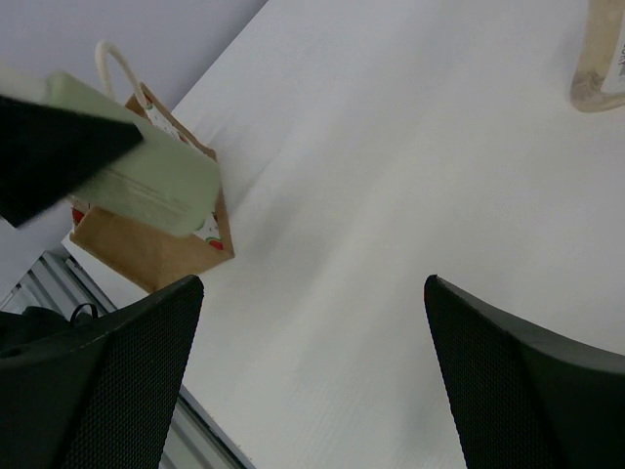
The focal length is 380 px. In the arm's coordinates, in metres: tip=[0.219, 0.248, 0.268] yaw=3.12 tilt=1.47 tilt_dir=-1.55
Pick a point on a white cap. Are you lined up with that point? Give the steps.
White cap: pixel (20, 87)
Where the gripper would land, going straight down: (429, 392)
Error right in the picture ≈ -0.133 m
Error up in the picture ≈ 0.105 m
Picture right, in the arm's axes = (cos(yaw), sin(yaw)) = (cos(3.12), sin(3.12)) = (-1.000, 0.022)
Picture up, in the arm's axes = (-sin(yaw), cos(yaw)) = (-0.022, -1.000)
Move = error right × picture right + error up × picture up = -0.133 × (-1.000, 0.022) + 0.105 × (-0.022, -1.000) = (0.131, -0.108) m
Target = tip + move = (0.219, 0.248) + (0.131, -0.108) = (0.350, 0.140) m
Distance to move = √(0.131² + (-0.108)²) = 0.170 m
Lined up (within 0.02 m)? 0.170 ≥ 0.02, so no
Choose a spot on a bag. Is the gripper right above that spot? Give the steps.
Bag: pixel (152, 258)
Where the gripper would land, going straight down: (429, 392)
Error right in the picture ≈ -0.300 m
Error up in the picture ≈ 0.168 m
Picture right, in the arm's axes = (cos(yaw), sin(yaw)) = (cos(3.12), sin(3.12)) = (-1.000, 0.022)
Picture up, in the arm's axes = (-sin(yaw), cos(yaw)) = (-0.022, -1.000)
Move = error right × picture right + error up × picture up = -0.300 × (-1.000, 0.022) + 0.168 × (-0.022, -1.000) = (0.296, -0.175) m
Target = tip + move = (0.219, 0.248) + (0.296, -0.175) = (0.515, 0.073) m
Distance to move = √(0.296² + (-0.175)²) = 0.344 m
Lined up (within 0.02 m)? 0.344 ≥ 0.02, so no
